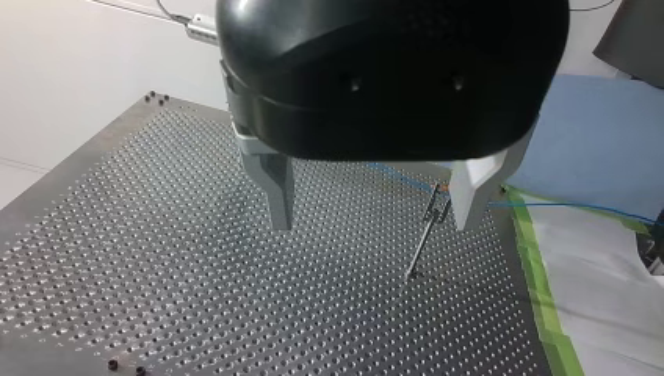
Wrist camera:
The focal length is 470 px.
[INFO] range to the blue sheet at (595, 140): 1.262 m
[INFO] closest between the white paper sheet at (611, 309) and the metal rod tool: The metal rod tool
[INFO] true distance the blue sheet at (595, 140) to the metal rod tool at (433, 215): 0.813 m
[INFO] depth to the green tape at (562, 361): 0.667 m
